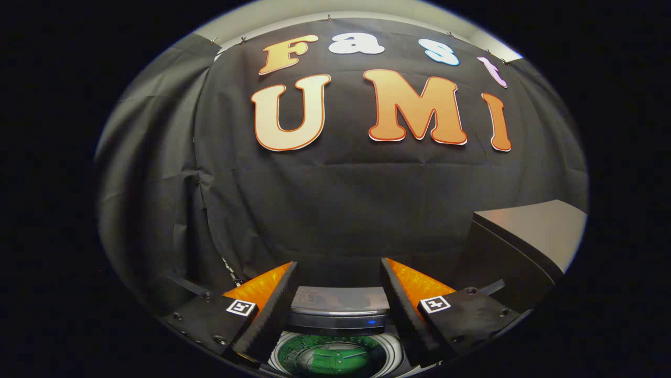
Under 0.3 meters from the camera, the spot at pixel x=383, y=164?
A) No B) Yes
A
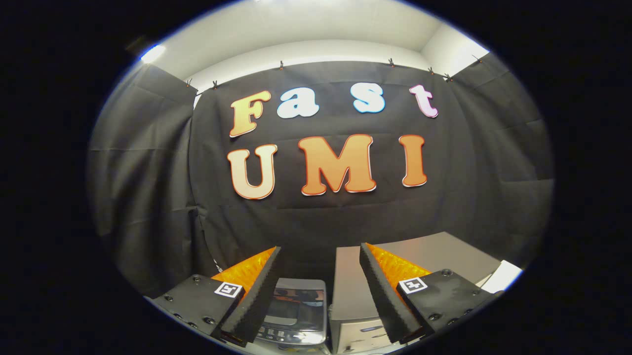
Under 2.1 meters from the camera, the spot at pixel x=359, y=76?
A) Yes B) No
A
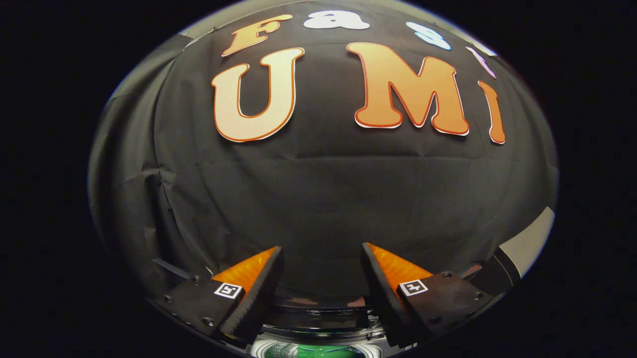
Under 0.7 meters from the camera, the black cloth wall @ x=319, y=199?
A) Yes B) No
A
